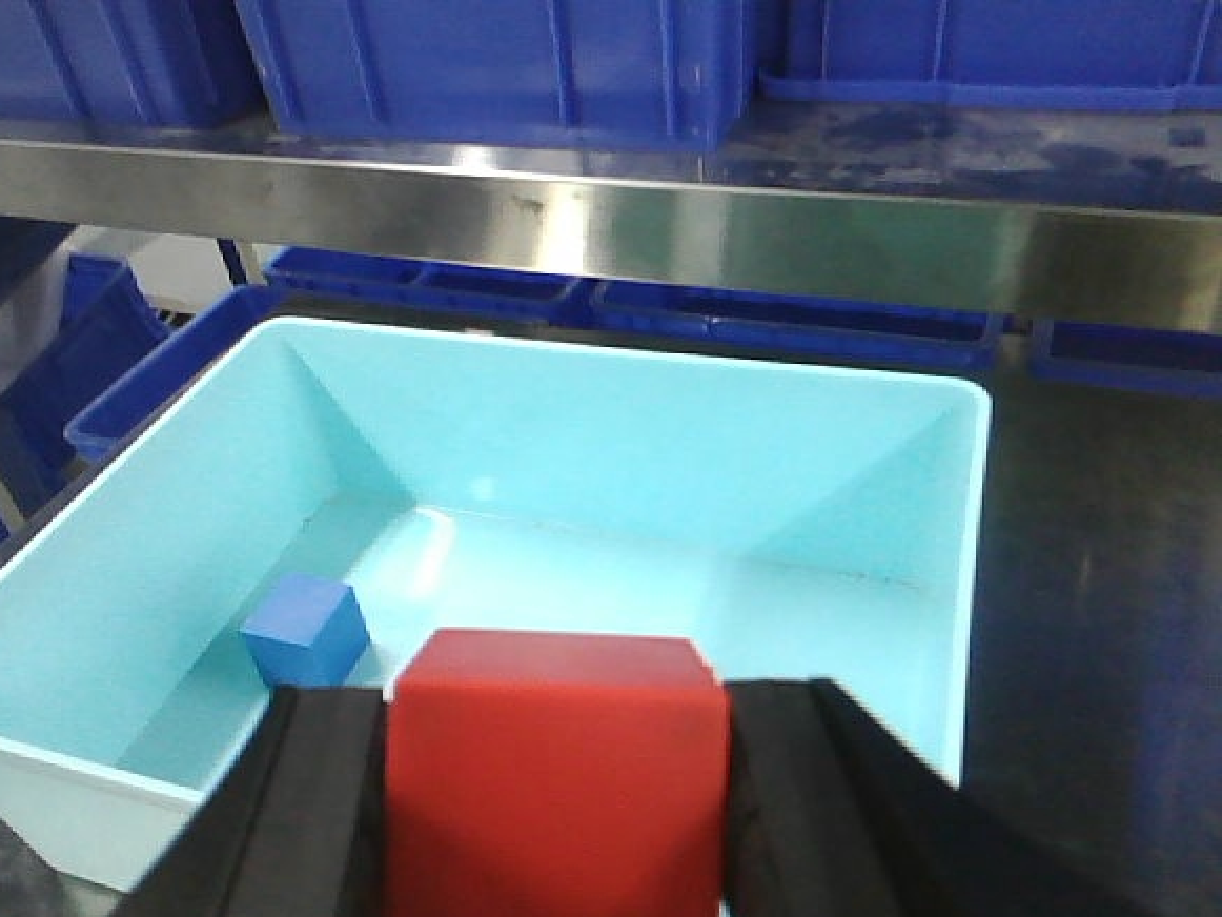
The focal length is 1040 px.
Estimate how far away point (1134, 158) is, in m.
0.540
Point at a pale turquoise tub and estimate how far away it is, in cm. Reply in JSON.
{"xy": [1, 705], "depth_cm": 36.3}
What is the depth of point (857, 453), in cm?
41.6
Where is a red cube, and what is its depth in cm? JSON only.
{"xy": [556, 854], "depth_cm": 10.1}
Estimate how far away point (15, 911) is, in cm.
37.4
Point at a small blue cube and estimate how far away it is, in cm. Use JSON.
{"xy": [303, 627], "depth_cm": 41.7}
